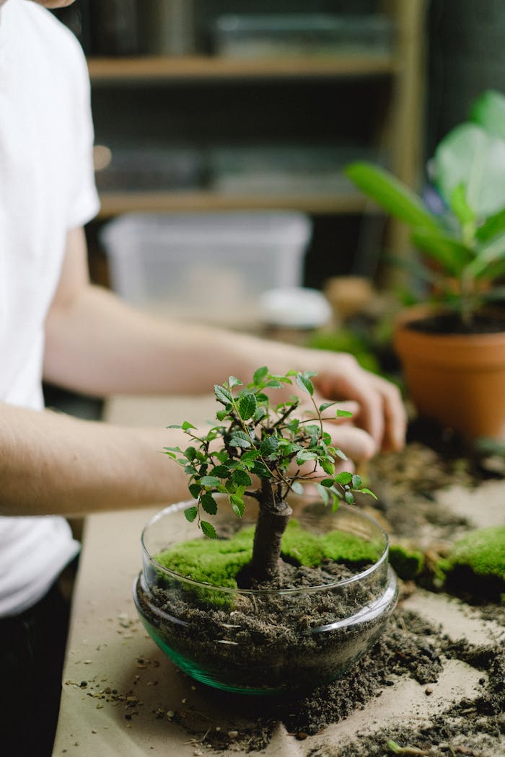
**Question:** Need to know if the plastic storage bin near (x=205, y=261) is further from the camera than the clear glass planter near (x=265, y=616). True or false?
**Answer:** True

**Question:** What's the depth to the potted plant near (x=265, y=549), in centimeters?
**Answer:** 84.7 centimeters, roughly.

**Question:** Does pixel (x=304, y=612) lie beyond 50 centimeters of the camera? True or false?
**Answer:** True

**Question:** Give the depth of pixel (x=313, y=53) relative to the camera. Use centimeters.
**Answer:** Depth: 233.3 centimeters.

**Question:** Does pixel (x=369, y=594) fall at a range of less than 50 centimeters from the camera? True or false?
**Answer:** False

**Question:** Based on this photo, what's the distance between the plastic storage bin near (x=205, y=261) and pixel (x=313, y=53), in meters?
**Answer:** Roughly 0.516 meters in a straight line.

